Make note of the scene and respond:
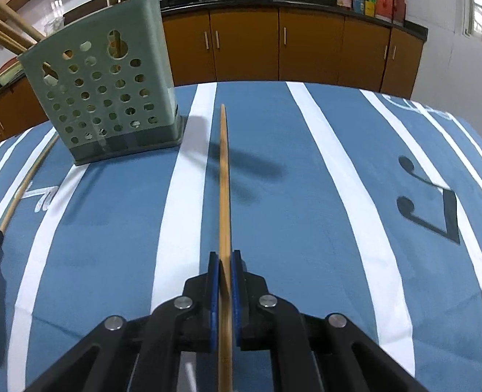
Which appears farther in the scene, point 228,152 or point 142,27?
point 228,152

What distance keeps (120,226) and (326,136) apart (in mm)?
206

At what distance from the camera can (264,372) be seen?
8.8 centimetres

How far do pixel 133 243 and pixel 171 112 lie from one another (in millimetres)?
118

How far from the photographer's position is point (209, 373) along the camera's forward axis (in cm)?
8.7

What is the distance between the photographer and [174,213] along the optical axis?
0.154 metres

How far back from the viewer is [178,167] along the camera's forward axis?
0.608 feet

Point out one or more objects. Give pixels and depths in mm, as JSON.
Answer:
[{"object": "green holder", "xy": [105, 94], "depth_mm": 150}]

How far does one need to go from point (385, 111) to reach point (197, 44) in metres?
1.132

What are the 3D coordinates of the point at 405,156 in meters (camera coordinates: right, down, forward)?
(0.185, -0.045, 0.199)

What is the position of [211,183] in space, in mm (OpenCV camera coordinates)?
(-22, -9, 172)

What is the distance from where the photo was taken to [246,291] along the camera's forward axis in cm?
8.7

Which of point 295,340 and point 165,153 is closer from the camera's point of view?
point 295,340

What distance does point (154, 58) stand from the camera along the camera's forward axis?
13.9 cm

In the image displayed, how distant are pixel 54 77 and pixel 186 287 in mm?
202

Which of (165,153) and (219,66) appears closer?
(165,153)

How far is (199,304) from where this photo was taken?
7.8 centimetres

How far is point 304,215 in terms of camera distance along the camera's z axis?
0.496 ft
